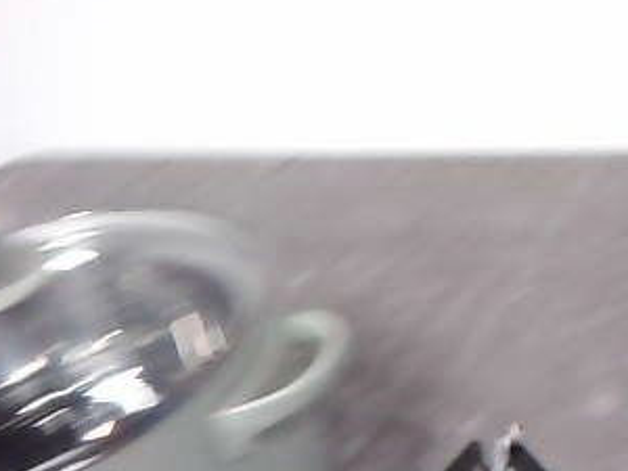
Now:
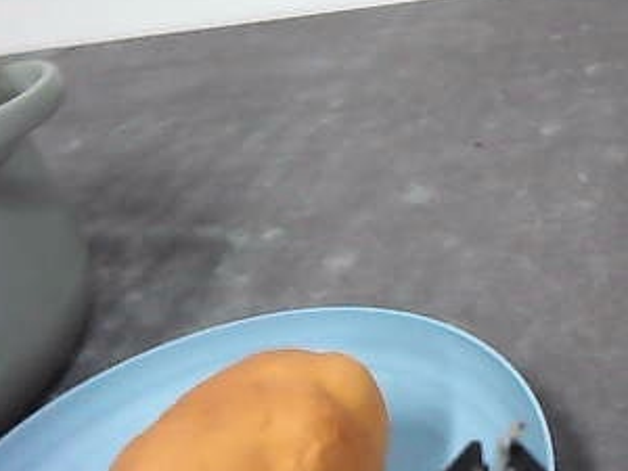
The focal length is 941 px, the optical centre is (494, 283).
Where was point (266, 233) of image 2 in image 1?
[465, 424]
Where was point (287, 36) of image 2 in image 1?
[486, 178]
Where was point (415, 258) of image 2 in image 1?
out of view
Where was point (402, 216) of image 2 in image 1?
[591, 427]
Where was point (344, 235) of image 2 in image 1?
[537, 439]
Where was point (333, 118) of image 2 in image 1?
[528, 291]
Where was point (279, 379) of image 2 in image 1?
out of view
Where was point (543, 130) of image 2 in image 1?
out of view
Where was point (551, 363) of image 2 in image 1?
out of view
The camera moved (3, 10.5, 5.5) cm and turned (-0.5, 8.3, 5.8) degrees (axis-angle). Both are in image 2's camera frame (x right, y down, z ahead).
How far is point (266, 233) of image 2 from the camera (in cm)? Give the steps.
Match in image 1: (465, 424)
Lens distortion: small
Without the rotation = (465, 424) rotated by (0.5, -8.3, -5.8) degrees = (342, 427)
Parallax in y = 427 - 233 = 194 px
Pixels from centre = 427 - 283 = 144 px
Depth = (focal length × move down - pixels from centre × move ahead) / parallax = (941 × 10.5 - 144 × 5.5) / 194 = (9880.5 - 792) / 194 = 9088.5 / 194 = 46.8 cm
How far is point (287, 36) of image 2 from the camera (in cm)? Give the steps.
Match in image 1: (486, 178)
Lens distortion: small
Without the rotation = (486, 178) rotated by (0.5, -8.3, -5.8) degrees = (337, 177)
Parallax in y = 177 - 36 = 141 px
Pixels from centre = 177 - 283 = -106 px
Depth = (focal length × move down - pixels from centre × move ahead) / parallax = (941 × 10.5 - (-106) × 5.5) / 141 = (9880.5 - (-583)) / 141 = 10463.5 / 141 = 74.2 cm
